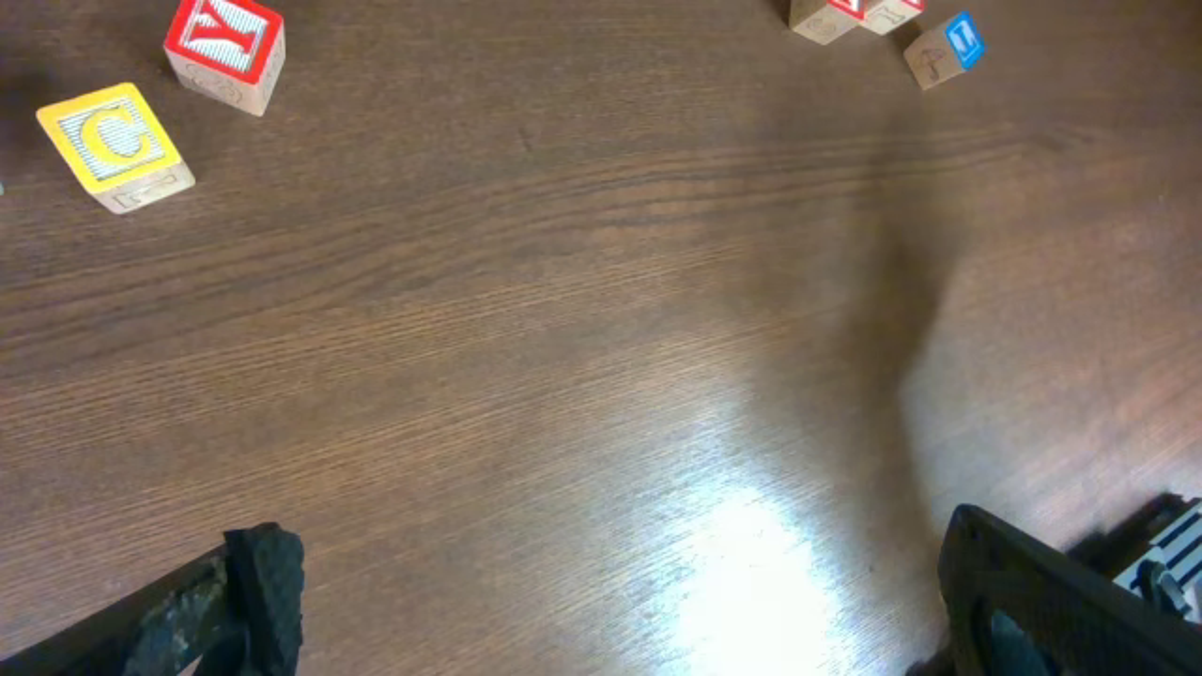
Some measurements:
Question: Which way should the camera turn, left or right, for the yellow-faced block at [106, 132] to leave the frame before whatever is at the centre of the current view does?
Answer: Right.

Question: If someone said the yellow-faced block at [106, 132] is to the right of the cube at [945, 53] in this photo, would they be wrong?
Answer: Yes.

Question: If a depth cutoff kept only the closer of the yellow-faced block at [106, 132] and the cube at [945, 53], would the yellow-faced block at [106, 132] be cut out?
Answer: No.

